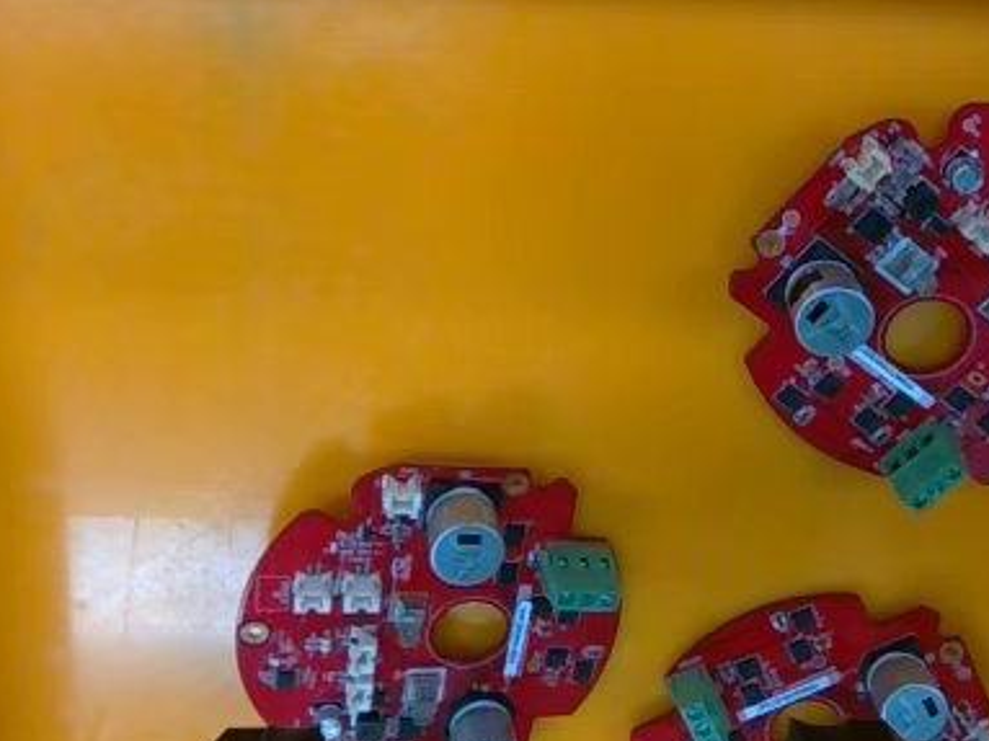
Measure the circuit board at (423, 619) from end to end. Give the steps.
Actual span ~ 9.3 cm
Edges: (238, 662), (615, 576)
Span in the image = sqrt((615 - 238)**2 + (662 - 576)**2) = 387 px
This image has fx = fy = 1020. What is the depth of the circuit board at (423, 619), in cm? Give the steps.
Depth = focal length * actual span / span in the image = 1020 * 9.3 / 387 = 24.5 cm
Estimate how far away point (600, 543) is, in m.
0.24
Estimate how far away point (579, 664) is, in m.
0.25
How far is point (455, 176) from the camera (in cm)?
21.3
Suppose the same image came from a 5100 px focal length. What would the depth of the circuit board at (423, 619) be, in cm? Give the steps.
Depth = focal length * actual span / span in the image = 5100 * 9.3 / 387 = 122.6 cm
